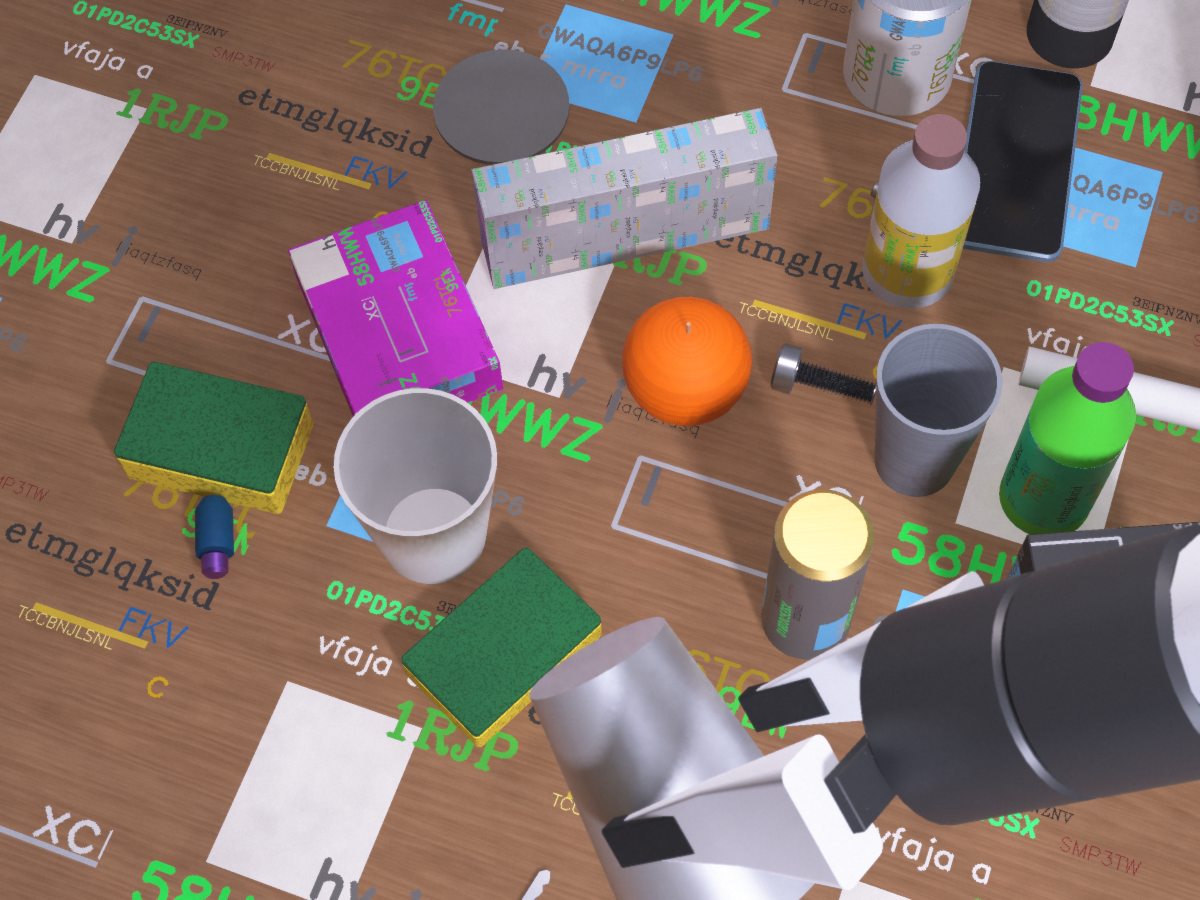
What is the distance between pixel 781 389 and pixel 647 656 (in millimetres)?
502

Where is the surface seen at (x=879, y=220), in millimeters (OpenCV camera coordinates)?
(171, -140, 1179)

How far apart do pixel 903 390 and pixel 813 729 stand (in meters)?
0.210

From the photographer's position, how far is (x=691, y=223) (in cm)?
123.5

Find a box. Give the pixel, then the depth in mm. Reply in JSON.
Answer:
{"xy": [625, 197], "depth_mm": 1189}

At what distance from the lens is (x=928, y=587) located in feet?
3.793

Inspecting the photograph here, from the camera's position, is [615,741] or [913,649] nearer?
[913,649]

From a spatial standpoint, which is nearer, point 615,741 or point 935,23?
point 615,741

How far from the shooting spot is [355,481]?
1113mm

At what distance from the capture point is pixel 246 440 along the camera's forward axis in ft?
3.822

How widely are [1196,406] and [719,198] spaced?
32.0 centimetres

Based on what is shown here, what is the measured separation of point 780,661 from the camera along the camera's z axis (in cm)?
113.8

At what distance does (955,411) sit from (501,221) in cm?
29.8

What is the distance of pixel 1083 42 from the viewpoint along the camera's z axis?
1.291 metres

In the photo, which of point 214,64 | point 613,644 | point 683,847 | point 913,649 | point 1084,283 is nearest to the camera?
point 913,649

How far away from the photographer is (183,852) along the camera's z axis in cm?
109.5

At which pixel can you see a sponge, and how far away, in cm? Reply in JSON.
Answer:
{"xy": [214, 437], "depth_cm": 116.6}

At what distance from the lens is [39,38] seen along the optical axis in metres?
1.343

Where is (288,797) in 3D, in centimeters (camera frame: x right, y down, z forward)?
(-17.9, 19.9, 110.8)
